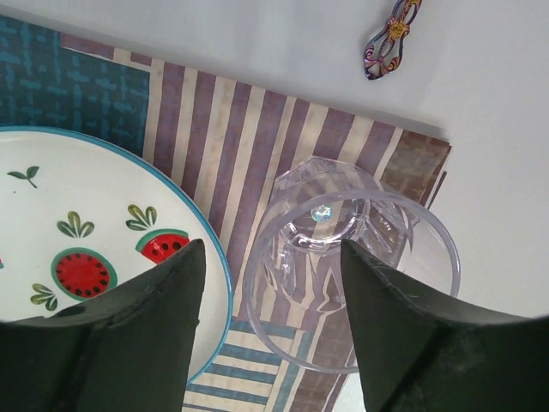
The depth of the spot at pixel 335,22 is 6.9 in.
The nearer to the camera, of the spot at pixel 59,164 and the spot at pixel 167,329, is the spot at pixel 167,329.
Along the camera's viewing axis, the spot at pixel 188,33 is 6.9 in out.
Looking at the spot at pixel 132,42 and the spot at pixel 522,275, the one further back is the spot at pixel 522,275.
The 3D distance between the spot at pixel 188,33 and the spot at pixel 59,164 comes to 4.1 in.
The image puts the spot at pixel 407,65 at a depth of 7.2 in.
The real-world distance between the spot at pixel 335,22 and the spot at pixel 132,42 is approximately 4.3 in.
